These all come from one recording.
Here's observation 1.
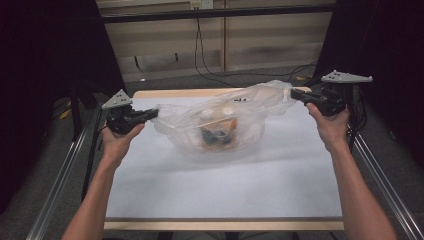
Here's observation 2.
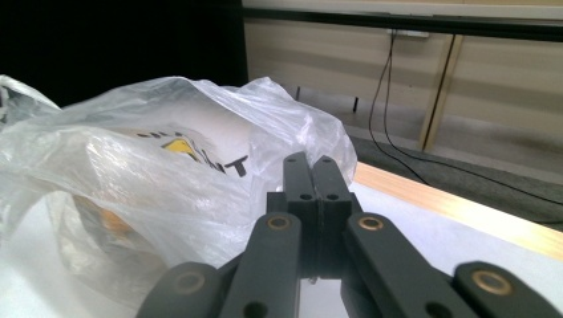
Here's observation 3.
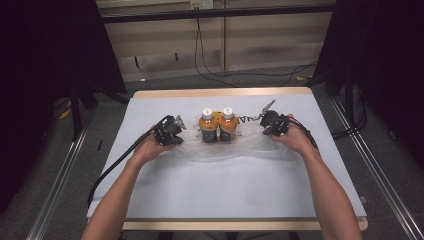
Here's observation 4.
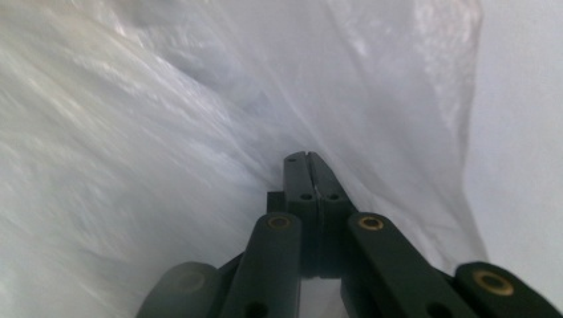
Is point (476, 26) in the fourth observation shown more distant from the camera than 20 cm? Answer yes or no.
No
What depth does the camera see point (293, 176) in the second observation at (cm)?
9
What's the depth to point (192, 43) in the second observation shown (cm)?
145
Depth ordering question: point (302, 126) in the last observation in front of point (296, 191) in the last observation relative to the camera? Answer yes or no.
No
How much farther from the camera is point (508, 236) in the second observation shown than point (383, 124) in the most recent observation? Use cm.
21
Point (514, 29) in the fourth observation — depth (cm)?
14
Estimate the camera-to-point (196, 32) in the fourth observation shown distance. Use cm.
13
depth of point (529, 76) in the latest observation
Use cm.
14
